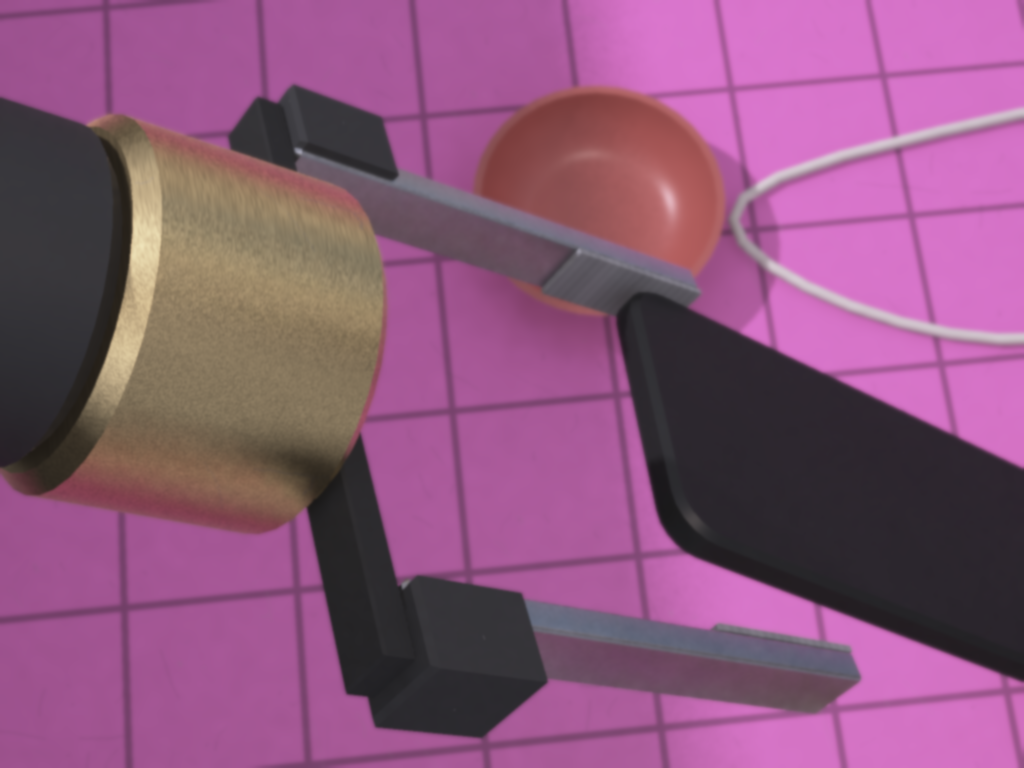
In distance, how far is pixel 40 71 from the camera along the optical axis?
633mm

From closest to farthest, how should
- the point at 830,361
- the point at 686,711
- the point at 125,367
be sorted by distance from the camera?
the point at 125,367, the point at 686,711, the point at 830,361

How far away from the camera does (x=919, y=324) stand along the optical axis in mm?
599

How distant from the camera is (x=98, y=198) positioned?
232 mm

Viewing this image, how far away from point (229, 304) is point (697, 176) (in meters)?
0.388

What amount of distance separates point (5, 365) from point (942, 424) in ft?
1.408

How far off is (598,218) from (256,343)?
1.251 ft

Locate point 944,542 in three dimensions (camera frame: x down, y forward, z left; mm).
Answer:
(35, 369, -96)

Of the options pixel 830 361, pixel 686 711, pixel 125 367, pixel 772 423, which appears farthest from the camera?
pixel 830 361

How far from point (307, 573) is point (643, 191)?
0.187 metres

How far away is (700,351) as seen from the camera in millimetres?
356

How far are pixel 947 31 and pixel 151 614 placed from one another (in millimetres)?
371

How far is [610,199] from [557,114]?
3.7 centimetres

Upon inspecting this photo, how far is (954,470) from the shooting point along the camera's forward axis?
395 mm

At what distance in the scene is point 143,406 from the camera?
234mm

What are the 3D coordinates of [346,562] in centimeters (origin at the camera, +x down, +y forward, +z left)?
(2.7, 25.3, 2.5)

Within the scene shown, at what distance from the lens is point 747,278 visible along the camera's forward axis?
609 millimetres

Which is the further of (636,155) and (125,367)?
(636,155)

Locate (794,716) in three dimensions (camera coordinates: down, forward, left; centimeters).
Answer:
(11.2, 55.7, -9.5)

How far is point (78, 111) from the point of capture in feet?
2.059

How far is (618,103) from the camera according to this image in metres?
0.610

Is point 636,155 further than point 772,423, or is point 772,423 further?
point 636,155
